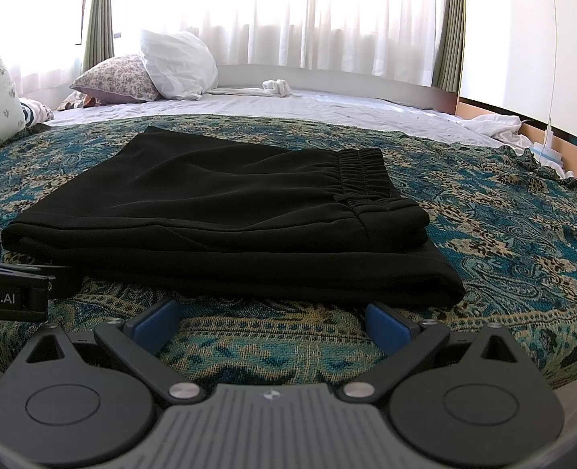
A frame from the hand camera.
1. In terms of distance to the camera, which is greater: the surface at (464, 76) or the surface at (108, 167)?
the surface at (464, 76)
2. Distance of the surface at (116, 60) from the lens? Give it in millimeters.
approx. 997 millimetres
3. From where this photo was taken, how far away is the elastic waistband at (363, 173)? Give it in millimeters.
approx. 258 millimetres
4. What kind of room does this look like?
It looks like a bedroom, with a large bed near a curtained window.
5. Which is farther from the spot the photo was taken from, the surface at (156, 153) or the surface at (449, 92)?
the surface at (449, 92)
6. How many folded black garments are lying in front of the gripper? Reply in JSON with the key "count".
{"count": 1}
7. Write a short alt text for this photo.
A folded black garment lies on a patterned bedspread in front of a robot gripper.
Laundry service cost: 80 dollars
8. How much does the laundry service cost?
The laundry service costs 80 dollars.
